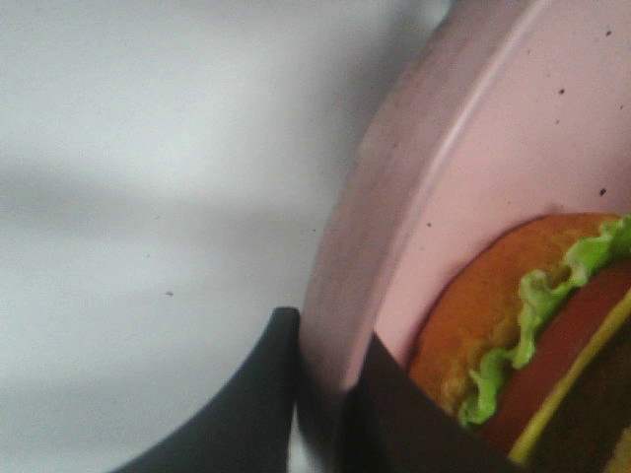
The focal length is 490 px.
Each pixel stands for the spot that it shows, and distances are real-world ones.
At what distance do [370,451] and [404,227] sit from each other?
33 mm

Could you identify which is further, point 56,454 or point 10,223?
point 56,454

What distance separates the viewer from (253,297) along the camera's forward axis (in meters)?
0.193

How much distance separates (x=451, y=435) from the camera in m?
0.068

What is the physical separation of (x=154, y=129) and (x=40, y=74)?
0.033 metres

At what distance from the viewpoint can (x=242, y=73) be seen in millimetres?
166

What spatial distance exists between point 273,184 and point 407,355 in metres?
0.077

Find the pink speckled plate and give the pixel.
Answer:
[394,197]

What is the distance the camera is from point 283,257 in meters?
0.196

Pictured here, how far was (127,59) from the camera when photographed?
14.5cm

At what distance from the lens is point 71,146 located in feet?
0.470

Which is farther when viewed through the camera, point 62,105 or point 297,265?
point 297,265

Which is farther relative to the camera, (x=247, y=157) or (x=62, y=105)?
(x=247, y=157)

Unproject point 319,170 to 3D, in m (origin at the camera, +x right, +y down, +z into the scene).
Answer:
(0.001, -0.019, 0.195)

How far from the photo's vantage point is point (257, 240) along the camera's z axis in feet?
0.613

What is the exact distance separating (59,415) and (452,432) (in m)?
0.144

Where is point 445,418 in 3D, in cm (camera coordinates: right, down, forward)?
(1.9, 2.9, 7.3)

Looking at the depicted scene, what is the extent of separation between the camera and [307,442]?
9.3 cm
